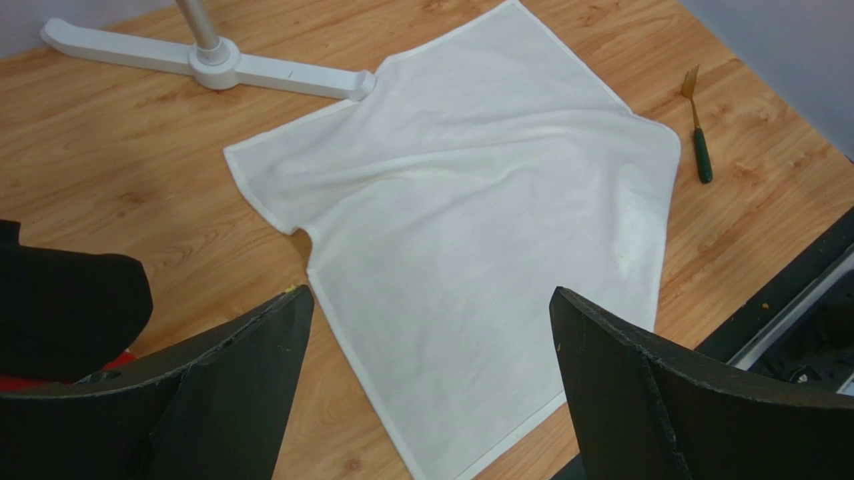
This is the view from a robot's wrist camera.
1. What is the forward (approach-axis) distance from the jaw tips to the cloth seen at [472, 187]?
That'd be 11.6 inches.
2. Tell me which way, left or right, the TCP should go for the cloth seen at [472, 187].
Pretty sure it's right.
